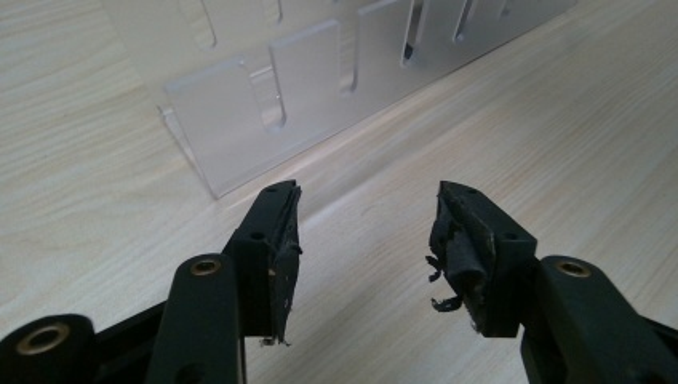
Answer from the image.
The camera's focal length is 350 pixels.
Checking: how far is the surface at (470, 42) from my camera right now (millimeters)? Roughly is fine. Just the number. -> 206
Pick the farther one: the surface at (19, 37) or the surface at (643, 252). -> surface at (19, 37)
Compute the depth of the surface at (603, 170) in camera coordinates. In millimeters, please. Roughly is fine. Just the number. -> 191
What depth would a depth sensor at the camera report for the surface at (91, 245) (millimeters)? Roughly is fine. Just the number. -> 150
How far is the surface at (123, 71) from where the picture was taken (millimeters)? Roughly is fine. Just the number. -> 206
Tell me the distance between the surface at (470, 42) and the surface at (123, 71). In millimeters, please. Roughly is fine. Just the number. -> 208
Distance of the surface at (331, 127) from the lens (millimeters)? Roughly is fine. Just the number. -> 179
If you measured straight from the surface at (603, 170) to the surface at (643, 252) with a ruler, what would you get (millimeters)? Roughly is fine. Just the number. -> 48
